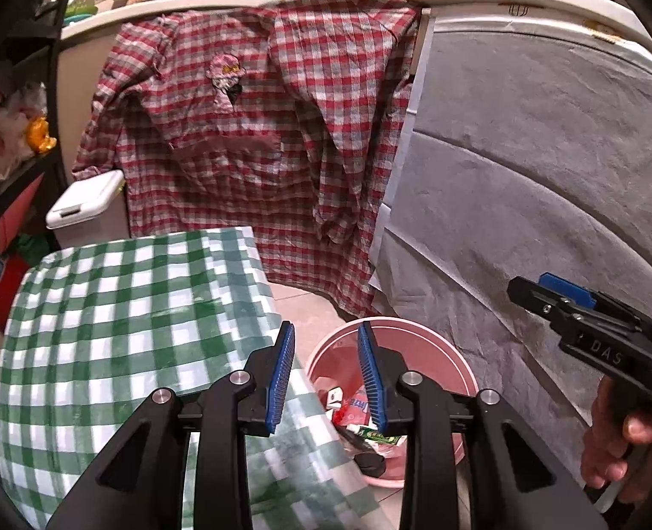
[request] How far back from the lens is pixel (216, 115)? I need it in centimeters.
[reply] 52.1 cm.
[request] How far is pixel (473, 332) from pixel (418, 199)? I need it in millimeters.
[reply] 236 mm.
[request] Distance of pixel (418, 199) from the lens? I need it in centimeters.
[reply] 41.6 cm.
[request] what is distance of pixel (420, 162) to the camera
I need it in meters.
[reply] 0.396 m.
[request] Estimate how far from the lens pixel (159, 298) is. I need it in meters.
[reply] 0.301 m.
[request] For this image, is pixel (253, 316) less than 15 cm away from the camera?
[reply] No.
